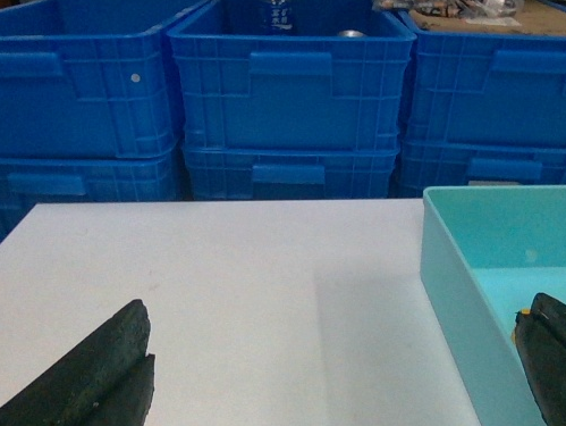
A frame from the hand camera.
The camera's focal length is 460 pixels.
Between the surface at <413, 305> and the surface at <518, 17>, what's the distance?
60.2 cm
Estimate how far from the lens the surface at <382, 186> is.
67.0 cm
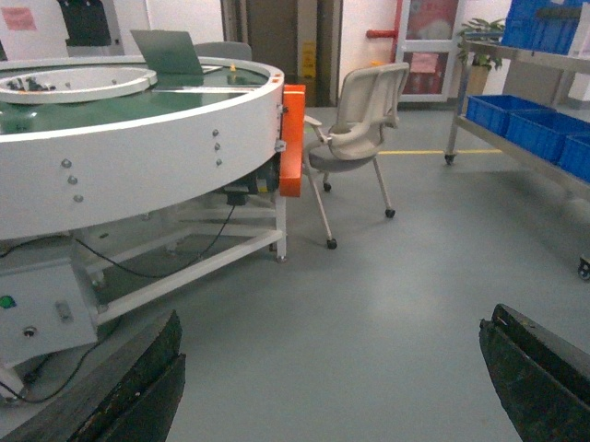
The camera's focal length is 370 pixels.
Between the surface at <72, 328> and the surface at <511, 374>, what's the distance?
130.7 cm
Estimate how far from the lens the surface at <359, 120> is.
170.7 cm
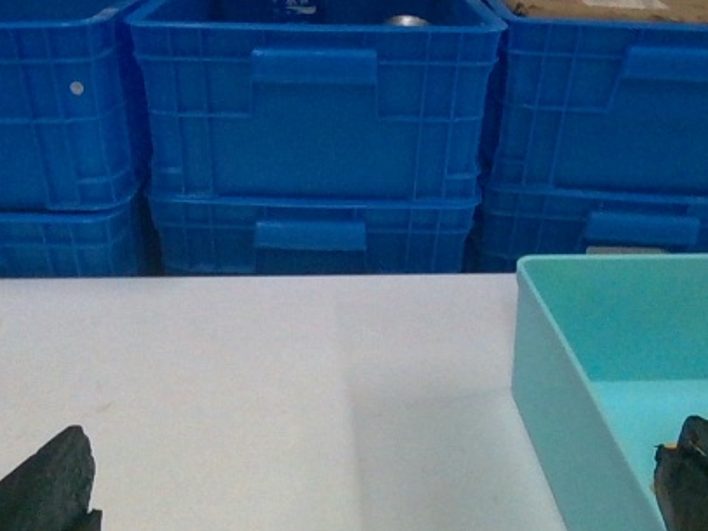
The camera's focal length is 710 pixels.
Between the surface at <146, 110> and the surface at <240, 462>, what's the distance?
35.9 cm
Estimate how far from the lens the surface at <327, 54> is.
56.5 cm
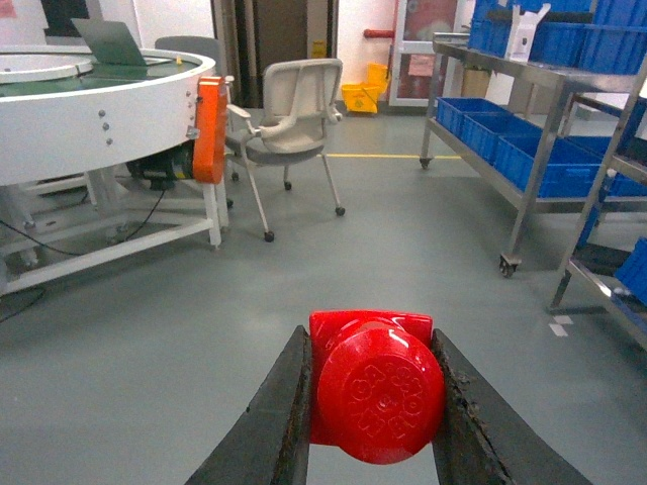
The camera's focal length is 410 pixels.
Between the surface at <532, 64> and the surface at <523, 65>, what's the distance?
16.3 cm
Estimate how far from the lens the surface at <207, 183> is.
171.1 cm
